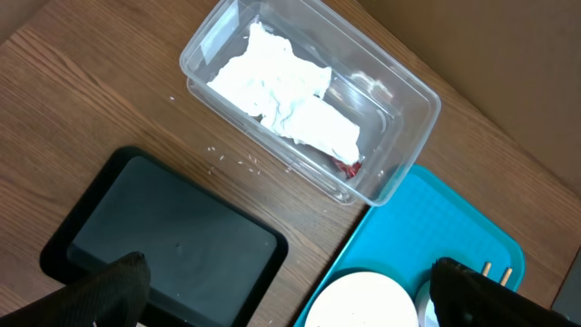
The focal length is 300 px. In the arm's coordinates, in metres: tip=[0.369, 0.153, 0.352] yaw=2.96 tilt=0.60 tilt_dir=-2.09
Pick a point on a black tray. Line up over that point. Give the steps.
Black tray: at (143, 212)
Where the gripper would land: (238, 210)
Offset right in the image: about -0.132 m
Offset up in the image: about -0.004 m
Image right, in the arm's axes = (cos(yaw), sin(yaw)) = (cos(2.96), sin(2.96)) = (-0.984, 0.181)
Image up, in the arm's axes = (-sin(yaw), cos(yaw)) = (-0.181, -0.984)
Move = offset right * image right + offset up * image up = -0.132 * (-0.984, 0.181) + (-0.004) * (-0.181, -0.984) = (0.131, -0.020) m
New position = tip + move = (0.369, 0.153) + (0.131, -0.020) = (0.500, 0.133) m
Distance to move = sqrt(0.131^2 + (-0.020)^2) = 0.133 m
Lined up already (within 0.02 m)? 0.133 >= 0.02, so no
